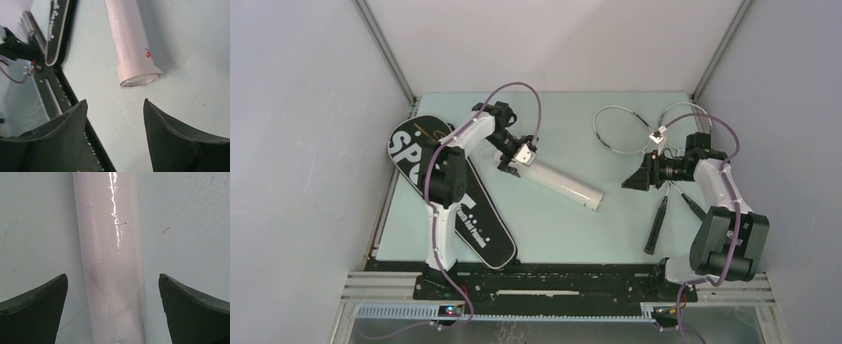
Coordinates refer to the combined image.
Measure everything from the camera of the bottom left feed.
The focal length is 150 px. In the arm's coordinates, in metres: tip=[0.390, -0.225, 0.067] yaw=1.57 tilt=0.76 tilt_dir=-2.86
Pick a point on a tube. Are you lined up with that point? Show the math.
Tube: at (111, 254)
Where the gripper would land if lowered vertically: (114, 276)
Error right in the image ≈ -0.001 m
Error up in the image ≈ 0.022 m
Image right, in the arm's axes = (cos(yaw), sin(yaw)) = (cos(1.57), sin(1.57)) = (0.001, 1.000)
Image up, in the arm's axes = (-sin(yaw), cos(yaw)) = (-1.000, 0.001)
Move = error right · image right + error up · image up = -0.001 · (0.001, 1.000) + 0.022 · (-1.000, 0.001) = (-0.022, -0.001) m
Target = tip + move = (0.390, -0.225) + (-0.022, -0.001) = (0.368, -0.226) m
Distance to move = √((-0.022)² + (-0.001)²) = 0.022 m
Lined up (within 0.02 m)? 0.022 ≥ 0.02, so no
